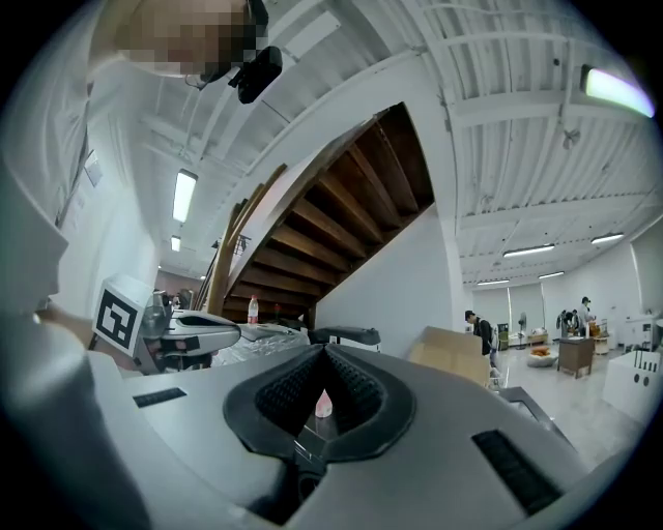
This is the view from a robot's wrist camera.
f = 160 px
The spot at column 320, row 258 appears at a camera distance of 1.56 m.
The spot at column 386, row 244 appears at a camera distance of 1.82 m.
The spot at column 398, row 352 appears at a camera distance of 1.47 m.
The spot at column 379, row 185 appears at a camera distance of 1.23 m.
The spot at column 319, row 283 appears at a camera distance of 2.09 m.
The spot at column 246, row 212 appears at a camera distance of 1.35 m.
